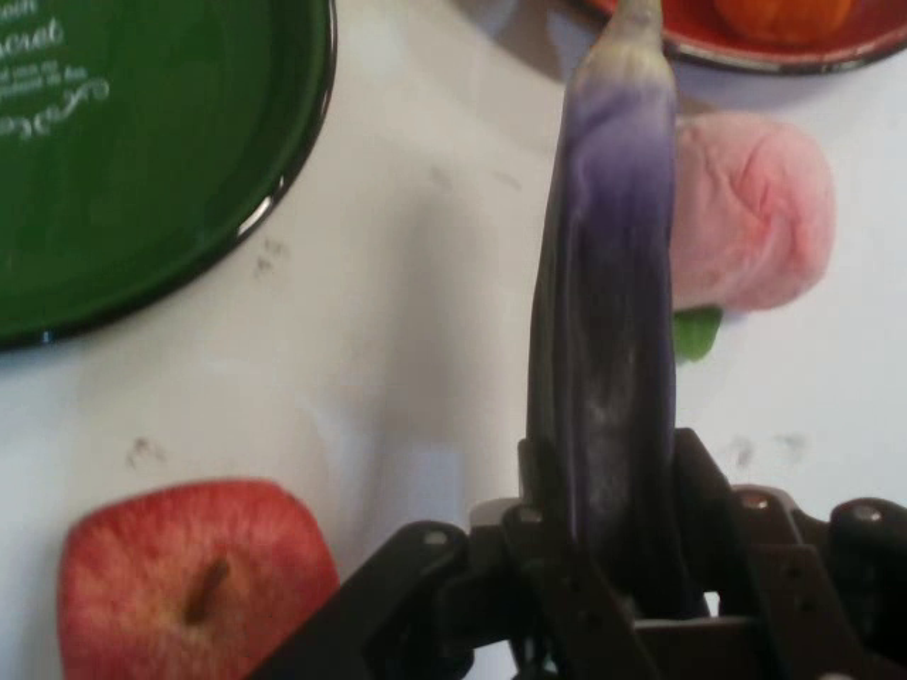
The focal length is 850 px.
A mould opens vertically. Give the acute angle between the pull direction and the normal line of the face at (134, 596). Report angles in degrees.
3 degrees.

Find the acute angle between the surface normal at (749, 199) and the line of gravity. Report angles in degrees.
25 degrees.

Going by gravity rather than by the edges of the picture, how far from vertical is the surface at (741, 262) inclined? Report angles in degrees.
31 degrees.

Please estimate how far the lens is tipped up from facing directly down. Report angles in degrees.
19 degrees.

